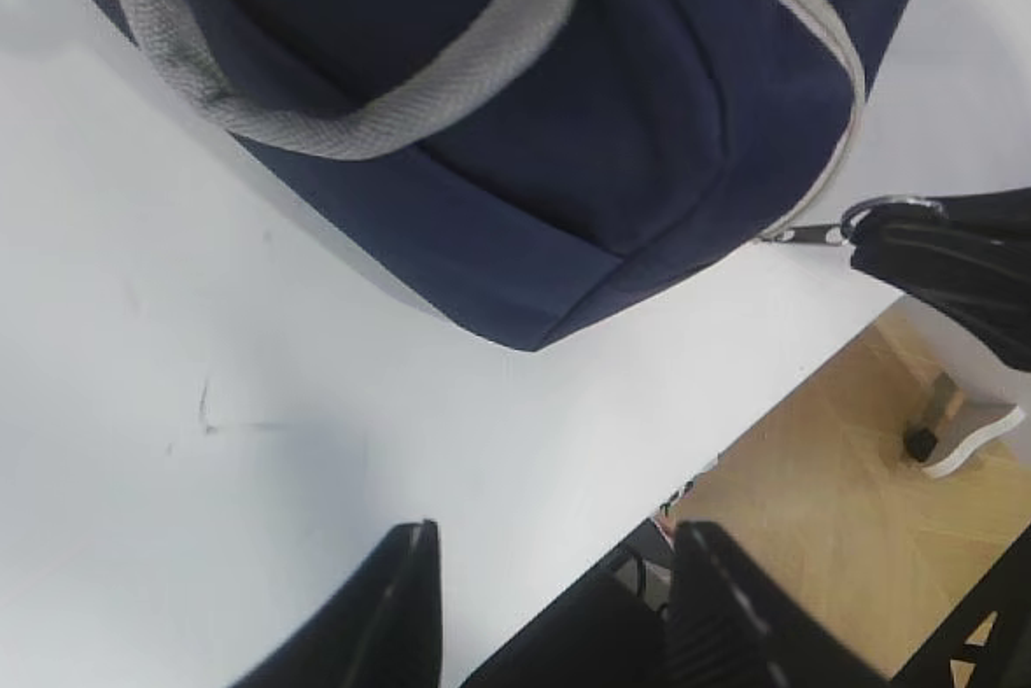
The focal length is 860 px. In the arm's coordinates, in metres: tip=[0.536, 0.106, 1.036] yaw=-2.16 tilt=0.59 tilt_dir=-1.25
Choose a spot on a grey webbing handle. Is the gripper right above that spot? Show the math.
Grey webbing handle: at (151, 6)
Where the gripper would land: (315, 481)
Error right in the picture ~ -0.059 m
Error up in the picture ~ 0.108 m
Picture right, in the arm's axes = (cos(yaw), sin(yaw)) = (cos(-2.16), sin(-2.16)) = (-0.556, -0.831)
Picture up, in the arm's axes = (-sin(yaw), cos(yaw)) = (0.831, -0.556)
Move = error right * picture right + error up * picture up = -0.059 * (-0.556, -0.831) + 0.108 * (0.831, -0.556) = (0.123, -0.011) m
Goal = tip + move = (0.536, 0.106) + (0.123, -0.011) = (0.659, 0.095) m
Length of the move = sqrt(0.123**2 + (-0.011)**2) = 0.123 m
Lined up (within 0.02 m)? 0.123 >= 0.02, so no
